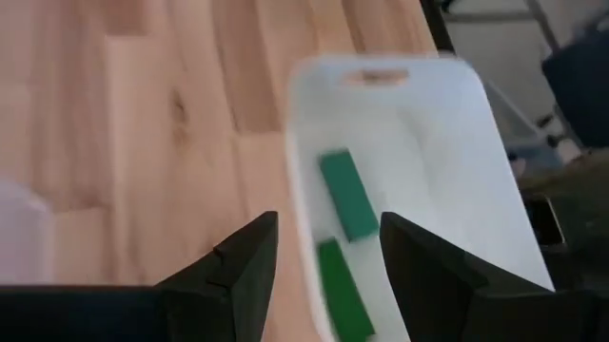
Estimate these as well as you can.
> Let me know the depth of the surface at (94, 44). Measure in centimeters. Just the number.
25.4
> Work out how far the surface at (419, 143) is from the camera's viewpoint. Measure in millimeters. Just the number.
288
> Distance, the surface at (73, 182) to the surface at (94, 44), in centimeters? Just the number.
12.0
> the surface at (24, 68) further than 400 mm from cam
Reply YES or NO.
NO
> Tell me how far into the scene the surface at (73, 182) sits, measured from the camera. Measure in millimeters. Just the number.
222
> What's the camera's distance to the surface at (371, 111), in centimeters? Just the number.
27.3
